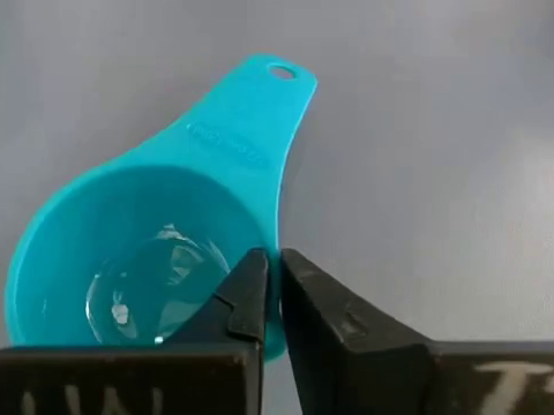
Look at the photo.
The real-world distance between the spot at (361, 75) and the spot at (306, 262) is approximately 0.11 m.
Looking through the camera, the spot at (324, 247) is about 0.15 m away.
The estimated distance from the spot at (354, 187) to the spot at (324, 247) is 0.03 m.
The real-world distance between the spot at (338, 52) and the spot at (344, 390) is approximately 0.16 m.
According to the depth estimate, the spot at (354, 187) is 0.16 m from the camera.
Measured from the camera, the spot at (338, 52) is 0.18 m away.
